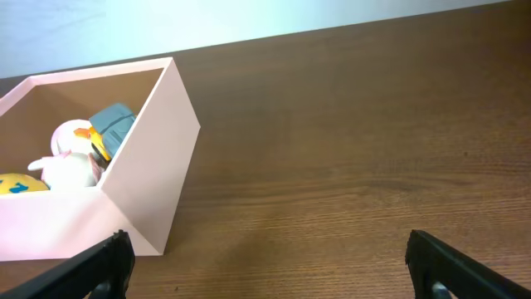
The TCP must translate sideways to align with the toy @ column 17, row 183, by 22.8 centimetres left.
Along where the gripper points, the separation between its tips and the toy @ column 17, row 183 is 13.8 centimetres.
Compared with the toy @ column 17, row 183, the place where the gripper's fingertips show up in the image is lower.
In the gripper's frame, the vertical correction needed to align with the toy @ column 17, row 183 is 6.1 centimetres down.
